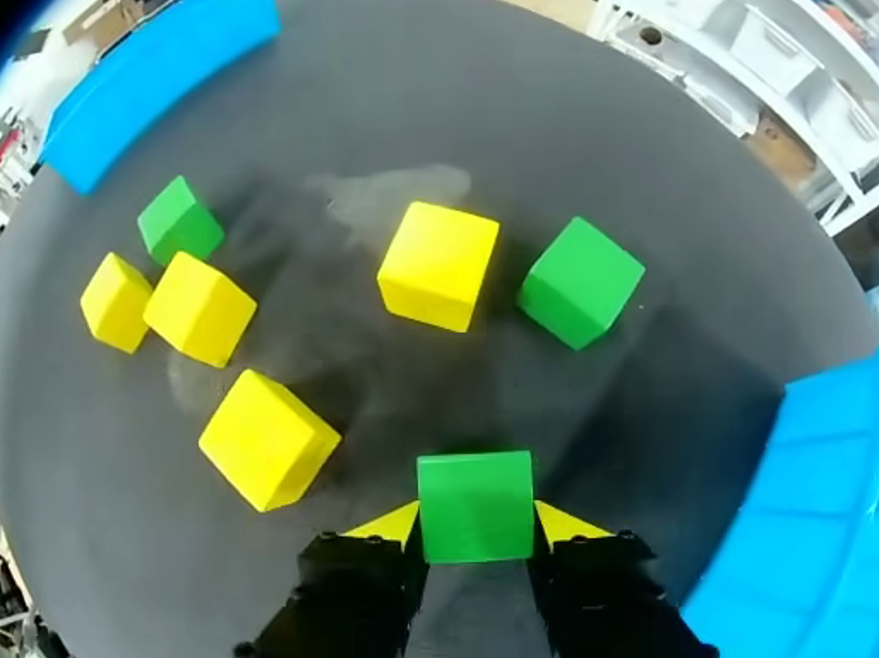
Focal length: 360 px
How far is the yellow cubes from where the picture was taken? Use mm. Number only.
=> 98
Does the green cube measure less than 10 millimetres from side to side?
=> no
What is the distance between the camera and the green cube? Use mm. Number only.
=> 87
